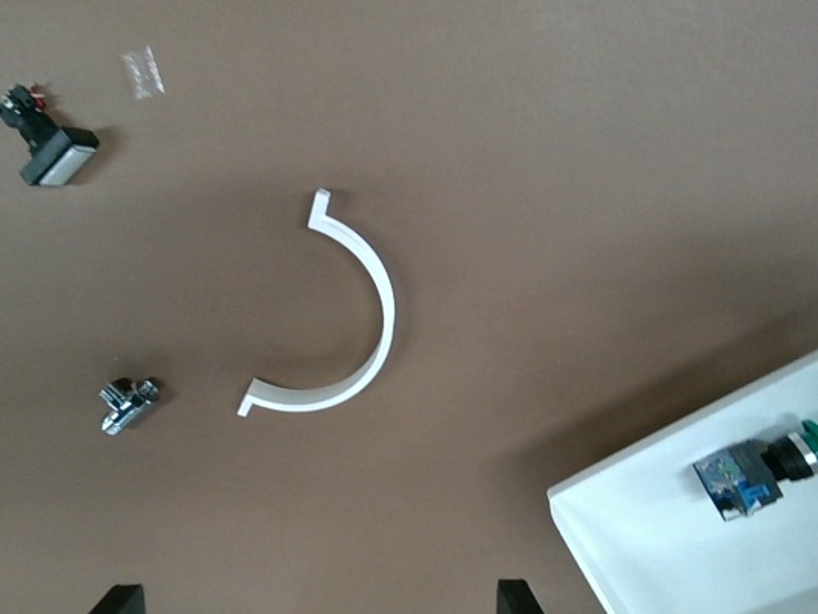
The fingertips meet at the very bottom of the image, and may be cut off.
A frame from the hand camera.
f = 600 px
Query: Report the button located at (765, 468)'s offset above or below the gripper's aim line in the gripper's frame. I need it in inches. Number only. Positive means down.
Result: 1.4
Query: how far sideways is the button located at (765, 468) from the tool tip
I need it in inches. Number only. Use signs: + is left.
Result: -12.3
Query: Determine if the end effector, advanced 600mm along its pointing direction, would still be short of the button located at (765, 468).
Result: no
